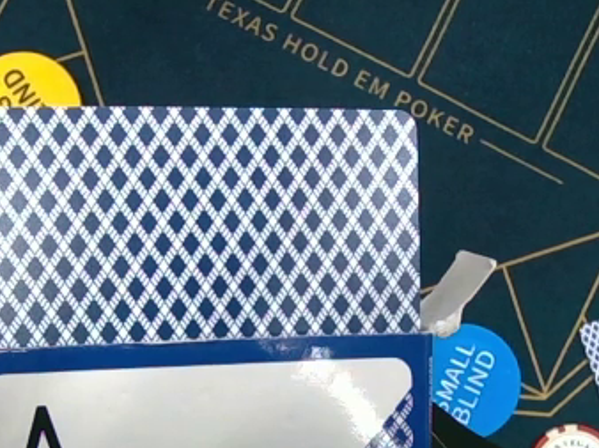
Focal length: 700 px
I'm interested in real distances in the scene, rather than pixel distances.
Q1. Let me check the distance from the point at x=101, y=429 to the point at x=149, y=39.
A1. 25.0cm

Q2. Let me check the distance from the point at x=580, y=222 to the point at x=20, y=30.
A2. 26.2cm

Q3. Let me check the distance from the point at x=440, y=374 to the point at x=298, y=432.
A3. 21.3cm

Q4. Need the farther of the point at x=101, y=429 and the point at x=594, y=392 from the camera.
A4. the point at x=594, y=392

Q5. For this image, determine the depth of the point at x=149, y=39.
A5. 31.2cm

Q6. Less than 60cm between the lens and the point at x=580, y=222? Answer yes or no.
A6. yes

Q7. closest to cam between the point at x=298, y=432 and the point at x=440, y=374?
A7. the point at x=298, y=432

